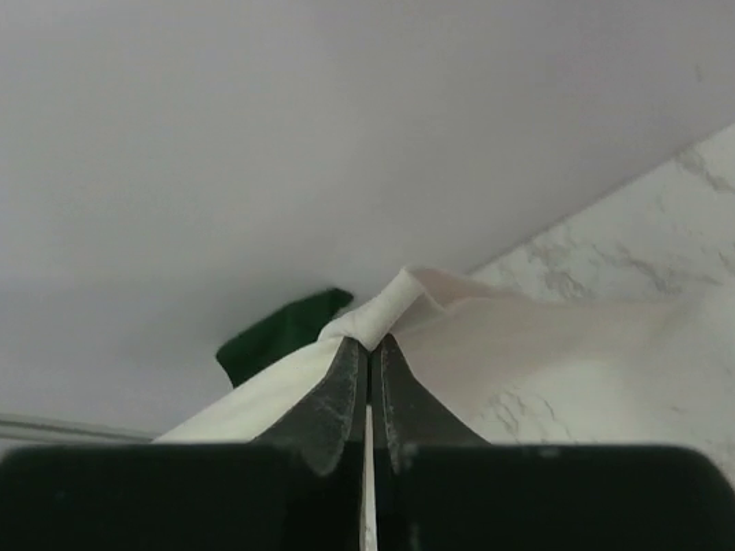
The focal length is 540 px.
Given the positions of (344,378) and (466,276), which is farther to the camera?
(466,276)

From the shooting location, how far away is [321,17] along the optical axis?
0.34m

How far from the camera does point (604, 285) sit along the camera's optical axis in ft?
1.66

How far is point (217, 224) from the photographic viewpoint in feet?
1.67

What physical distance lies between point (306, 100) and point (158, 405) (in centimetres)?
64.6

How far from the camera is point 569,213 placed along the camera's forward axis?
0.56 metres

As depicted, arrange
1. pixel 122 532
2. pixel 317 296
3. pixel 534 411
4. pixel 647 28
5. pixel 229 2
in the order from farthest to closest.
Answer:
1. pixel 317 296
2. pixel 534 411
3. pixel 647 28
4. pixel 229 2
5. pixel 122 532

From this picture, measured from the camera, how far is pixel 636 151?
1.598 ft

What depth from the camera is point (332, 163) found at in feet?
1.50

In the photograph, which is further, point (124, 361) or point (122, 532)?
point (124, 361)

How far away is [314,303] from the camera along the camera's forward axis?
637 mm

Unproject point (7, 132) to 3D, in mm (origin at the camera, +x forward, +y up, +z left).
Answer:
(392, 105, 263)

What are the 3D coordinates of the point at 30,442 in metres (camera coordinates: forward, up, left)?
(0.855, -0.264, 0.534)

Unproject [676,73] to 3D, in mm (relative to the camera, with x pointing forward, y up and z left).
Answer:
(415, 161, -246)

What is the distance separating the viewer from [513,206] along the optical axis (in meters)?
0.54

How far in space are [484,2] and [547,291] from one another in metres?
0.30

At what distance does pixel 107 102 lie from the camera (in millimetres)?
380

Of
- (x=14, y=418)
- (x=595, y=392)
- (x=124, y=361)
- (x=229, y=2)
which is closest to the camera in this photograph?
(x=229, y=2)

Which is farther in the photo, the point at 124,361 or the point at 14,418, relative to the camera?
the point at 14,418

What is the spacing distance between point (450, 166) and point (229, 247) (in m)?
0.23

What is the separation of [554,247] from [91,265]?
0.47 metres

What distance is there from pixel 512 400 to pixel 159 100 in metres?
0.42

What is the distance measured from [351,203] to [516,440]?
0.28 meters
